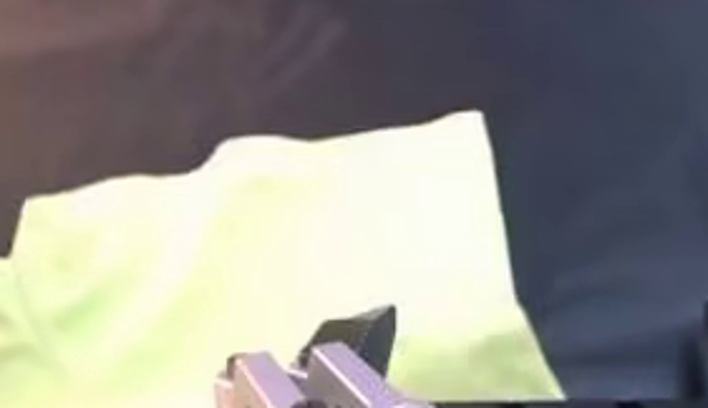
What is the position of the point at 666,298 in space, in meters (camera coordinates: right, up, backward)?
(0.092, -0.029, -0.237)

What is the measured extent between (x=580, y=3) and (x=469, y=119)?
0.074 m

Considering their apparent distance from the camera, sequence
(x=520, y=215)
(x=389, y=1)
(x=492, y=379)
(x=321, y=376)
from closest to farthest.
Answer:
(x=321, y=376)
(x=492, y=379)
(x=520, y=215)
(x=389, y=1)

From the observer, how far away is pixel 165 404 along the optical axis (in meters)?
0.262

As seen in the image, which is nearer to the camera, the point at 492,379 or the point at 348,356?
the point at 348,356

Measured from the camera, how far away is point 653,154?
10.54 inches

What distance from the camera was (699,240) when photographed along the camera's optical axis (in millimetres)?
245

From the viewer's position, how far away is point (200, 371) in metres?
0.264

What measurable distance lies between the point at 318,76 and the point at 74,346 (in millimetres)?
127

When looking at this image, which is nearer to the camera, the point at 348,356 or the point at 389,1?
the point at 348,356

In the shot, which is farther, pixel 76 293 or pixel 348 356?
pixel 76 293

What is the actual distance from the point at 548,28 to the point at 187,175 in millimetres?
145

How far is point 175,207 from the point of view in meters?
0.303

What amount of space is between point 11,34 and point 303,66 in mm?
144

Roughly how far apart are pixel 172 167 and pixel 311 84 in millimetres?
59

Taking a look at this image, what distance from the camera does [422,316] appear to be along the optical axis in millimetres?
252

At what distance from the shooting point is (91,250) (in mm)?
304

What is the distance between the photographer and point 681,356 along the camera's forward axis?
22.7cm

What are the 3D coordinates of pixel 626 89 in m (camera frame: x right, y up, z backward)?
(0.098, 0.041, -0.287)

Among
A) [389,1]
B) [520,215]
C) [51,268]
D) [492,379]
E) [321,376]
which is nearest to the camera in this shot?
[321,376]

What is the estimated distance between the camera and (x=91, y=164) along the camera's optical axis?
33.3 cm

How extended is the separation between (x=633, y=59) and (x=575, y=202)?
0.222 ft

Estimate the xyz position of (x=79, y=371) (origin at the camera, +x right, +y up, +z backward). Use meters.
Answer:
(-0.081, -0.050, -0.277)
